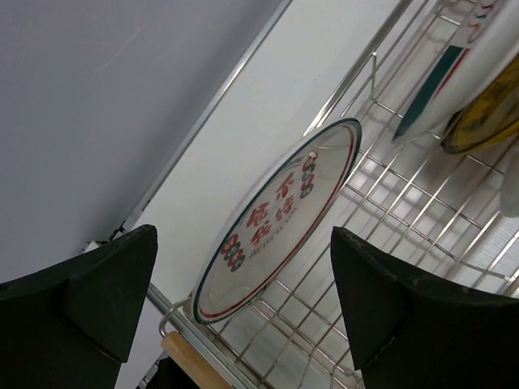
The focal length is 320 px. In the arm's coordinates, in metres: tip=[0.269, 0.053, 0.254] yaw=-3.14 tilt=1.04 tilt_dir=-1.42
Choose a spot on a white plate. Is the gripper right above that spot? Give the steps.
White plate: at (285, 206)
Going straight down, the gripper lands at: (297, 237)
Offset right in the picture ≈ -0.003 m
Offset up in the picture ≈ 0.028 m
Picture right, in the arm's axes = (cos(yaw), sin(yaw)) = (cos(-3.14), sin(-3.14)) = (-1.000, -0.002)
Picture up, in the arm's axes = (-sin(yaw), cos(yaw)) = (0.002, -1.000)
Move = offset right · picture right + offset up · picture up = -0.003 · (-1.000, -0.002) + 0.028 · (0.002, -1.000) = (0.003, -0.028) m
Target = tip + move = (0.269, 0.053) + (0.003, -0.028) = (0.272, 0.025) m
Distance to move = √(0.003² + (-0.028)²) = 0.028 m
Lined up (within 0.02 m)? 0.028 ≥ 0.02, so no
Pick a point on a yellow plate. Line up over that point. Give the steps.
Yellow plate: at (499, 105)
Going straight down, the gripper lands at: (297, 237)
Offset right in the picture ≈ 0.185 m
Offset up in the picture ≈ 0.116 m
Picture right, in the arm's axes = (cos(yaw), sin(yaw)) = (cos(-3.14), sin(-3.14)) = (-1.000, -0.002)
Picture up, in the arm's axes = (-sin(yaw), cos(yaw)) = (0.002, -1.000)
Move = offset right · picture right + offset up · picture up = 0.185 · (-1.000, -0.002) + 0.116 · (0.002, -1.000) = (-0.185, -0.116) m
Target = tip + move = (0.269, 0.053) + (-0.185, -0.116) = (0.084, -0.063) m
Distance to move = √((-0.185)² + (-0.116)²) = 0.218 m
Lined up before the move (within 0.02 m)? 0.218 ≥ 0.02, so no
